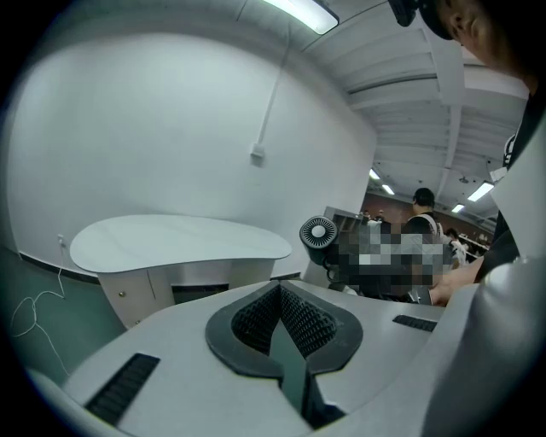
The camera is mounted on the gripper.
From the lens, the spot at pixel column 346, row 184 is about 161.5 centimeters away.
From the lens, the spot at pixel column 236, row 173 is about 93.8 centimeters away.
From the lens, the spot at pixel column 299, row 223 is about 139.6 centimeters away.
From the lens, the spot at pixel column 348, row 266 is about 18.8 centimeters away.
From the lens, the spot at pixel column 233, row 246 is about 65.8 centimeters away.
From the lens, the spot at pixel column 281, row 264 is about 147.0 centimeters away.
